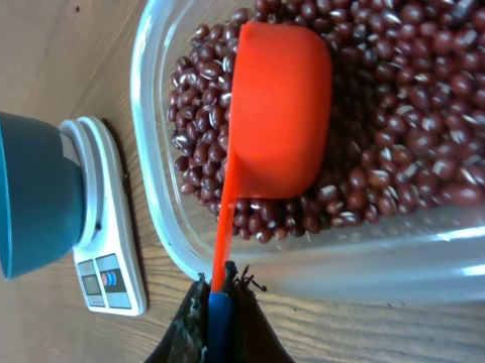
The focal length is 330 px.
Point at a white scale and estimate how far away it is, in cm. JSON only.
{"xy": [106, 262], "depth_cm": 33.6}
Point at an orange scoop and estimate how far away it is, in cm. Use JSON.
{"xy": [281, 95], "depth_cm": 9.4}
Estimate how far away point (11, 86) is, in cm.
68.4
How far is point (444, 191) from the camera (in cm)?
9.5
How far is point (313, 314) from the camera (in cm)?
16.9
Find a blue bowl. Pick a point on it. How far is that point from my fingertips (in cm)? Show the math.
Where the fingertips would meet: at (230, 300), depth ≈ 9.5 cm
Blue bowl: at (34, 167), depth ≈ 27.8 cm
Forward = object depth - fingertip depth = 27.8 - 9.5 = 18.3 cm
Right of the fingertips ≈ -16.7 cm
Down from the fingertips ≈ -4.5 cm
Distance = sqrt(forward^2 + right^2 + down^2) = sqrt(18.3^2 + (-16.7)^2 + (-4.5)^2) = 25.2 cm
